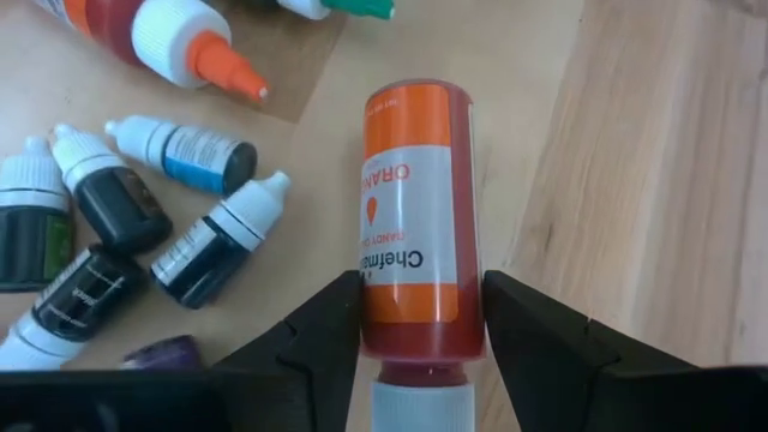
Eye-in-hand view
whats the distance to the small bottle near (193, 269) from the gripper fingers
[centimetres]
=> 6.5 centimetres
